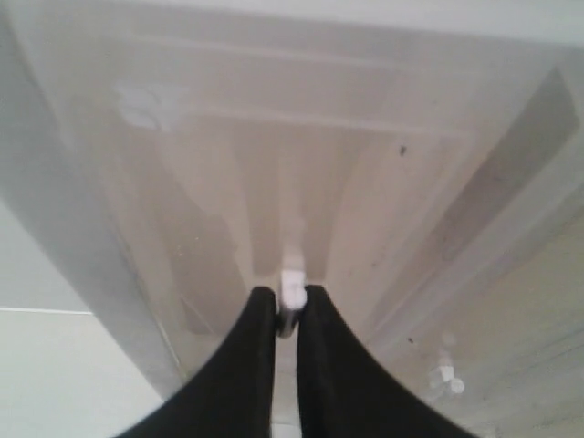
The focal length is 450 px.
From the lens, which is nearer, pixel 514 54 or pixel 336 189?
pixel 514 54

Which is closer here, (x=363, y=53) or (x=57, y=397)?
(x=363, y=53)

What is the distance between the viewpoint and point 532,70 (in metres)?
0.083

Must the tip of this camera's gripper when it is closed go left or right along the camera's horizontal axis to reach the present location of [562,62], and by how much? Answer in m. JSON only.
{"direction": "right", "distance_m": 0.050}

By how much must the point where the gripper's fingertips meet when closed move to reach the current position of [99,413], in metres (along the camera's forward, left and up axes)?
(0.695, 0.341, -0.350)

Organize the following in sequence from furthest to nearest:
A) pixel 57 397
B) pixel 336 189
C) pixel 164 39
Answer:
1. pixel 57 397
2. pixel 336 189
3. pixel 164 39

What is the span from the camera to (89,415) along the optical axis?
2.660ft

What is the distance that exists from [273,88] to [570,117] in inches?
2.41

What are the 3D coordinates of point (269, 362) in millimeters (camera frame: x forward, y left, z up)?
(81, 4, -29)

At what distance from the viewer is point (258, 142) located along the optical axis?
3.79 inches

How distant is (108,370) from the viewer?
2.807 feet

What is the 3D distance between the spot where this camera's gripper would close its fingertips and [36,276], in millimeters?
801

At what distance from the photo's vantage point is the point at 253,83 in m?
0.084

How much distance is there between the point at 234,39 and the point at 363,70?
2.4cm

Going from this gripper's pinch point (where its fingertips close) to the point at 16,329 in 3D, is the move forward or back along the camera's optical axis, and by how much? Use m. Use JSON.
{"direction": "forward", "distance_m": 0.747}

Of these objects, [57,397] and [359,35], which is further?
[57,397]

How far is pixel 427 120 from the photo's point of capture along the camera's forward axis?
0.305 ft

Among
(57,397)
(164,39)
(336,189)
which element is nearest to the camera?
(164,39)

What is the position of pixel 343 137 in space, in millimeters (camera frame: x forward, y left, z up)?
(96, -11, 14)

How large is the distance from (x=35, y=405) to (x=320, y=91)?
0.935 metres

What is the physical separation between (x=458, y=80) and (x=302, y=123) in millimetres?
31

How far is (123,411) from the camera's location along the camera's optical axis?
82.3cm

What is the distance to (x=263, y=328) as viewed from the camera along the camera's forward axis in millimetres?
93

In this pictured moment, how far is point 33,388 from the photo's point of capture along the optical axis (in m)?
0.819

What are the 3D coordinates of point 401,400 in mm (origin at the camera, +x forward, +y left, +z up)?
(70, -17, -31)
